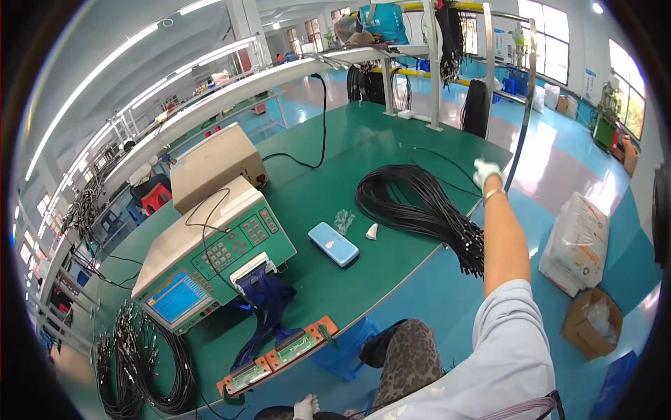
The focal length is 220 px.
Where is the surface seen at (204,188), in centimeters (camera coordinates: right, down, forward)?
(-53.4, -10.2, 70.5)

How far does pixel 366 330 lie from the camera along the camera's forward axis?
2.358 ft

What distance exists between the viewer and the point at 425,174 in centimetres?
71.2

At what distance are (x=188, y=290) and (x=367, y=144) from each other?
94.4 centimetres

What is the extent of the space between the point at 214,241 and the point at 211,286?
0.12m

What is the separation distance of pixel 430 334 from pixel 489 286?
0.35 meters

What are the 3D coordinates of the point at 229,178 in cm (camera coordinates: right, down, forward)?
(-45.1, -14.5, 76.5)

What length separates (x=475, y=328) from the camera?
25.3 centimetres

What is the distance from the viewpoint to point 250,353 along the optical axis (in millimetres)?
399

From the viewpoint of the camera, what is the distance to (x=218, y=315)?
459 mm

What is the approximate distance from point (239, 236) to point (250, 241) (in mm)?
28

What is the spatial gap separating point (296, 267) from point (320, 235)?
11.6 centimetres

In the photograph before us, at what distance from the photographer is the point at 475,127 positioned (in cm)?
101.1

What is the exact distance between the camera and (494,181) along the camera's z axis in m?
0.39

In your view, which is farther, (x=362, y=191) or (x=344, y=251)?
(x=362, y=191)

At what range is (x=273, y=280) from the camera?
1.426 feet

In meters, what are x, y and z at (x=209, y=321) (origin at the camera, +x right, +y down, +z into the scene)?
(-0.371, 0.296, 0.458)

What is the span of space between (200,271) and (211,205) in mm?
258

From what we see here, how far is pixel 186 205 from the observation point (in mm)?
676
